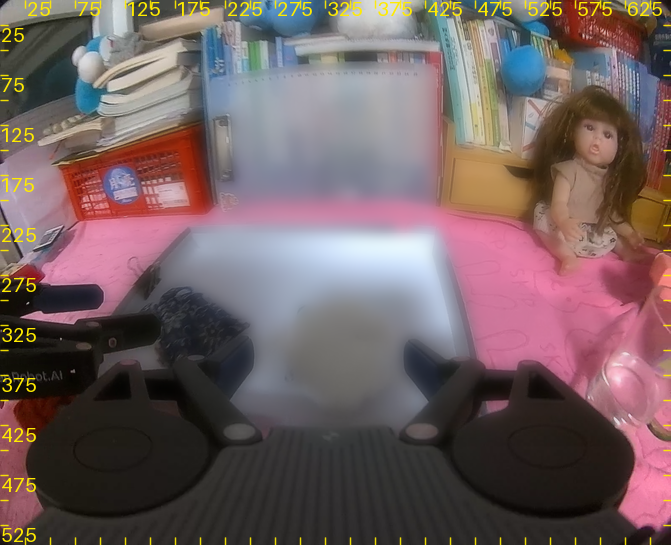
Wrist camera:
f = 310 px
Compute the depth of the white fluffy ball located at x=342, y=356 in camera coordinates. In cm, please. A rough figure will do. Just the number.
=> 20
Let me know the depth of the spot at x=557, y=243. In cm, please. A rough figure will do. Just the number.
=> 31
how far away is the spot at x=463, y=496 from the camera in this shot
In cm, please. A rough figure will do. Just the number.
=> 4
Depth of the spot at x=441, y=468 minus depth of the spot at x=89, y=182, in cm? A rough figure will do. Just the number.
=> -43
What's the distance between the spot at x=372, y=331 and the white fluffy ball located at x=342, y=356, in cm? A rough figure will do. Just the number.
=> 3
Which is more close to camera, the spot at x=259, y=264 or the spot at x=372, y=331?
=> spot at x=372, y=331
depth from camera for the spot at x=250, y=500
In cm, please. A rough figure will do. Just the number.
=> 4
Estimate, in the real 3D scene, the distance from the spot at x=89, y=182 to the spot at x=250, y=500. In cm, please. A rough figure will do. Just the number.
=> 69
